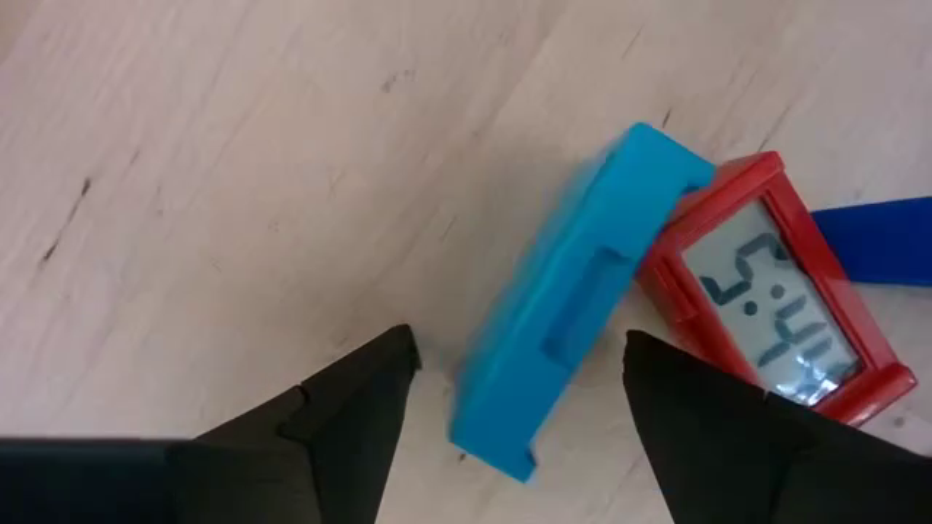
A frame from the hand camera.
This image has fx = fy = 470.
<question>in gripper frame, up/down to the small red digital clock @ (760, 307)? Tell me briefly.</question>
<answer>That's 1.4 centimetres up, gripper frame.</answer>
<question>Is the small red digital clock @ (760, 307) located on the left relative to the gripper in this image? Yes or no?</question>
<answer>No.</answer>
